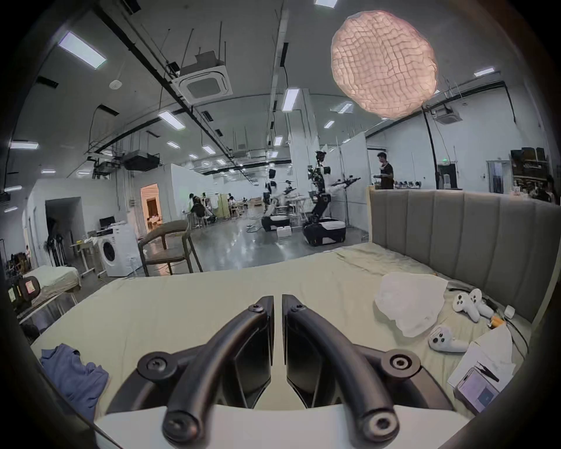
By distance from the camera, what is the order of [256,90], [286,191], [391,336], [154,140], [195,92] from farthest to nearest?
[154,140]
[256,90]
[286,191]
[195,92]
[391,336]

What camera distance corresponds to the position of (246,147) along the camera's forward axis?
7.928 meters

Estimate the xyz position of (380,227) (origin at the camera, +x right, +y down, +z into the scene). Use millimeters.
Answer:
(624, 16, 925)

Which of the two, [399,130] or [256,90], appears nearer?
[256,90]

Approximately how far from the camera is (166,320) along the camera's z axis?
1.541 feet

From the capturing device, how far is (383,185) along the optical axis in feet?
11.177

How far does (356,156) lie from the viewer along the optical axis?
8.600ft

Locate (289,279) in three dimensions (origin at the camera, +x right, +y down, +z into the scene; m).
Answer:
(0.040, 0.258, 0.752)

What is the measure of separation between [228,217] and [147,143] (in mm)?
5129

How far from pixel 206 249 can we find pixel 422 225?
3656 millimetres

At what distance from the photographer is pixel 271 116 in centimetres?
595.7

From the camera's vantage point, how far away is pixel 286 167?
25.140ft

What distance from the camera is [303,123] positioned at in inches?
219.27

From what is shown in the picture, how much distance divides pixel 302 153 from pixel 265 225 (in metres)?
3.405

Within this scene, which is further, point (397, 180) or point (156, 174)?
point (397, 180)

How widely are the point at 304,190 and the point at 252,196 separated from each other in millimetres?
2774

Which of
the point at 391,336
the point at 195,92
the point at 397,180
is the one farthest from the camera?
the point at 397,180

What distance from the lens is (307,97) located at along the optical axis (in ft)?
17.384

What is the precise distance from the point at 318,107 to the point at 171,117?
19.067 ft

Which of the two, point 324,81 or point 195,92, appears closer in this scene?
point 195,92

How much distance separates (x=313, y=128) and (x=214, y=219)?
18.129ft

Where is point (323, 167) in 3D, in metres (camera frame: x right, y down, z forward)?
(0.649, -0.886, 2.408)

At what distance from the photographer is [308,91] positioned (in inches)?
203.47
